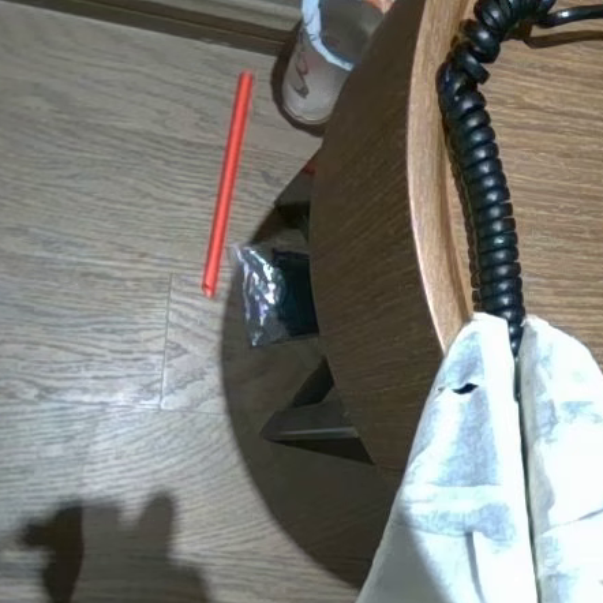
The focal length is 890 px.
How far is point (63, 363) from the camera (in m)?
0.84
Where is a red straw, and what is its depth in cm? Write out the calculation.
Location: (227, 182)
Endpoints: (206, 295), (248, 71)
Apparent size = sqrt((248 - 206)^2 + (295 - 71)^2) = 228 px
Physical size: about 24.1 cm
Depth = focal length * physical size / apparent size = 890 * 24.1 / 228 = 94.1 cm
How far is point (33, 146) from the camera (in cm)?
84.1
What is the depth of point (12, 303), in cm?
82.4
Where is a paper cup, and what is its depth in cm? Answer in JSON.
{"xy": [332, 33], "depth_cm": 77.0}
